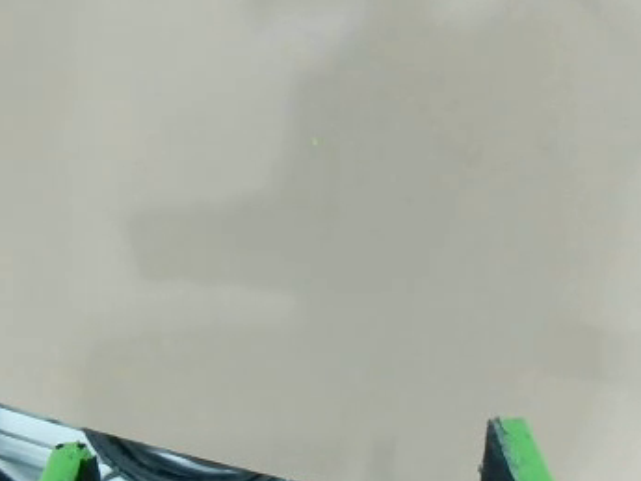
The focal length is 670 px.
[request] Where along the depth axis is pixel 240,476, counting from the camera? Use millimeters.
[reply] 466 millimeters
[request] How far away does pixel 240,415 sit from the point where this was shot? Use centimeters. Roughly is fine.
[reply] 27 centimeters
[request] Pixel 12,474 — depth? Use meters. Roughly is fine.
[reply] 0.50 meters
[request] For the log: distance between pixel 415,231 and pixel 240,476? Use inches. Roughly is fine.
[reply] 12 inches
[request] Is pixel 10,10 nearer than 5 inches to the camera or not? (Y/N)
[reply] N
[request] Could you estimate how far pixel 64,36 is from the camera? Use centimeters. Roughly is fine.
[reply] 21 centimeters
